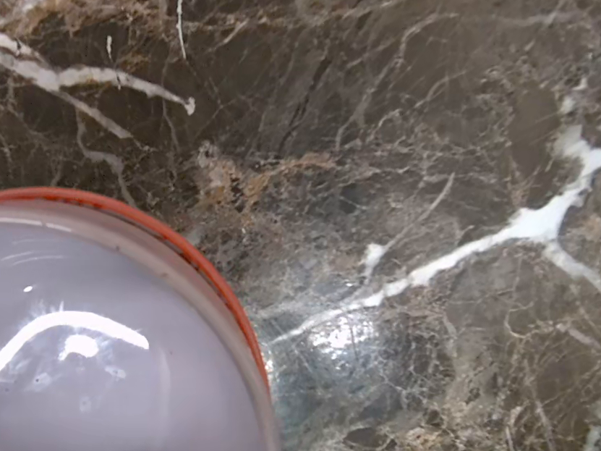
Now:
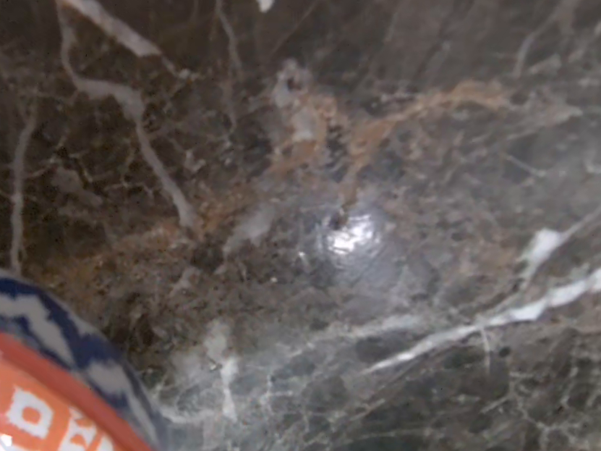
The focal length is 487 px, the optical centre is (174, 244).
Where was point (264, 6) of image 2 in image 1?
[189, 112]
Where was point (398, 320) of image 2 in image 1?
[288, 305]
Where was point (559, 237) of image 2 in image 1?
[382, 248]
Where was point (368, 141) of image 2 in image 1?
[255, 187]
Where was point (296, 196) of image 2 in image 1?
[215, 220]
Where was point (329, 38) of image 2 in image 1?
[227, 129]
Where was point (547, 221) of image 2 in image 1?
[373, 238]
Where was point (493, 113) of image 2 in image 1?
[327, 171]
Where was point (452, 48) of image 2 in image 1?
[298, 134]
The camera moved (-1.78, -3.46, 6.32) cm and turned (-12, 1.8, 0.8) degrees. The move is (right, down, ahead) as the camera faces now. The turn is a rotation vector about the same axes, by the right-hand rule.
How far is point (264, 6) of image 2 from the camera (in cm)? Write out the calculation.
Match in image 1: (189, 112)
Lens distortion: small, but non-square pixels can throw off triangulation
Depth by eye ≈ 9.4 cm
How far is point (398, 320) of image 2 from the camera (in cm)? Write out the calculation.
Match in image 1: (288, 305)
Lens distortion: small
Corrected for the turn = (288, 305) rotated by (12, -1.8, -0.8) degrees = (272, 201)
Shift in x = 272 − 398 = -126 px
Pixels from centre = 272 − 174 = 98 px
Depth = (focal length × move right − pixels from centre × move ahead) / shift = (487 × (-1.78) − 98 × 6.32) / (-126) = (-866.86 − 619.36) / (-126) = -1486.22 / (-126) = 11.8 cm
